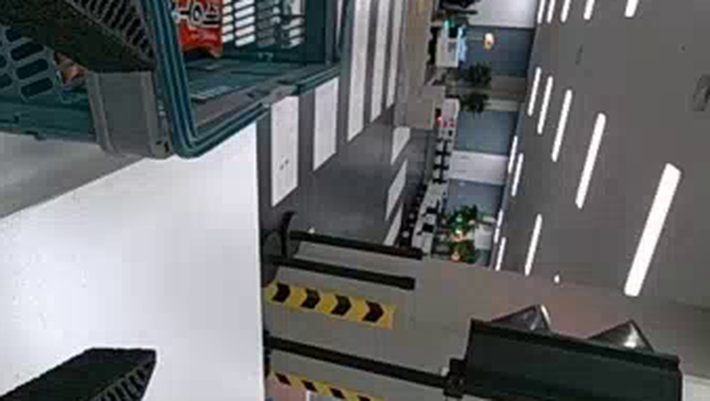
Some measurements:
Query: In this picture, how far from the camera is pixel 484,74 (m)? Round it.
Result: approx. 13.8 meters
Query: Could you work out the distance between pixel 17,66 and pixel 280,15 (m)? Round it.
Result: approx. 0.3 meters
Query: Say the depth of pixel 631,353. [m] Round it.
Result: approx. 1.7 meters
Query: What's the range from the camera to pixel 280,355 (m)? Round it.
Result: approx. 2.9 meters
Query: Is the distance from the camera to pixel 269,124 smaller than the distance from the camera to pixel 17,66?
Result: no
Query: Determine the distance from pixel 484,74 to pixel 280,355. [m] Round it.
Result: approx. 12.7 meters
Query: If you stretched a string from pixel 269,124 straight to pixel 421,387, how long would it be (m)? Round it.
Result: approx. 1.8 meters
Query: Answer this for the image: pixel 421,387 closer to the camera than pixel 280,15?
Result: no
